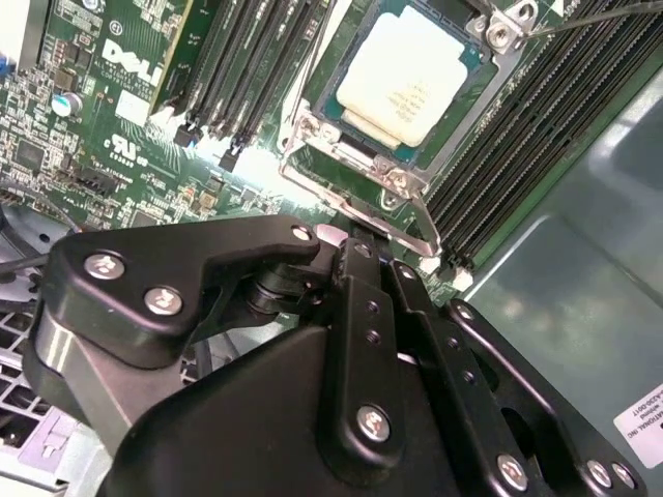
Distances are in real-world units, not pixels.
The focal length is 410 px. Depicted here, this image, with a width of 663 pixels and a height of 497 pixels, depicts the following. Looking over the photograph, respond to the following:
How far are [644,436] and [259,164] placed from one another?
17.3 cm

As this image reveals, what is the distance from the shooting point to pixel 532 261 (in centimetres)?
19.0

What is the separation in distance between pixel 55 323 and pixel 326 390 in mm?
47

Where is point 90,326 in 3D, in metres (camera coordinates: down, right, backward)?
(0.013, -0.038, -0.065)

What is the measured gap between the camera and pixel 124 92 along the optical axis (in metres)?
0.178

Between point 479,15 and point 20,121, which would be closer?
point 479,15

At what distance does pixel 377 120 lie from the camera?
175 mm

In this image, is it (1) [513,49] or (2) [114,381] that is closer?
(2) [114,381]

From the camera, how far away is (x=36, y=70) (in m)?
0.174

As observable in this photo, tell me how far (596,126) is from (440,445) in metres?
0.173

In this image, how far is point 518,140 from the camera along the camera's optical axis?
18.4 cm

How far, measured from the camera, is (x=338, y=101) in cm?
17.4

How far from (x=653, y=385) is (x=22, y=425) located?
9.90 inches

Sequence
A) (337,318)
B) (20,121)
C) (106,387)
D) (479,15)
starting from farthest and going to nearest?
1. (20,121)
2. (479,15)
3. (337,318)
4. (106,387)

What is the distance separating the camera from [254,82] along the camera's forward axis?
17.4 centimetres

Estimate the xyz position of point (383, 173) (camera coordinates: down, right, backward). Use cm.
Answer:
(-3.4, 2.5, -19.0)

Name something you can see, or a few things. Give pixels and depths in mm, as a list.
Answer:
- cpu (410, 78): 166 mm

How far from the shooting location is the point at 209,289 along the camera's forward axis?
9.6 cm
